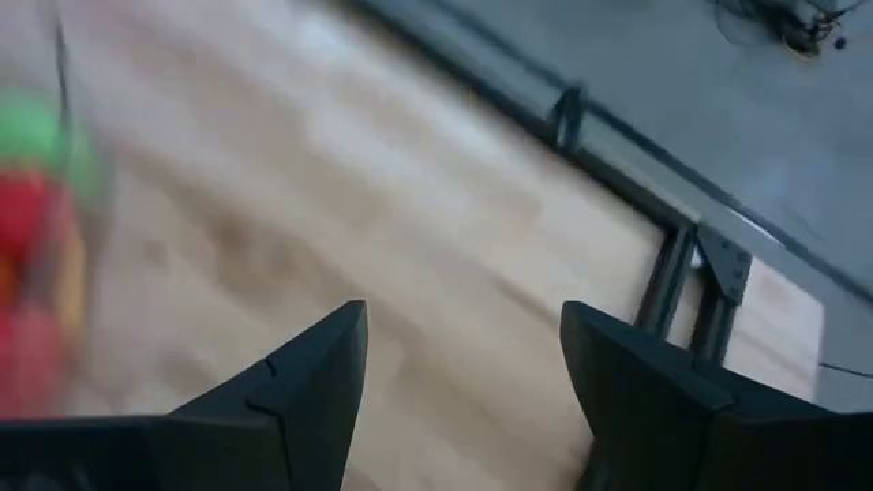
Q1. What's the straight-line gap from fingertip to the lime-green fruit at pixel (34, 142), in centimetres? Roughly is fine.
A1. Approx. 34 centimetres.

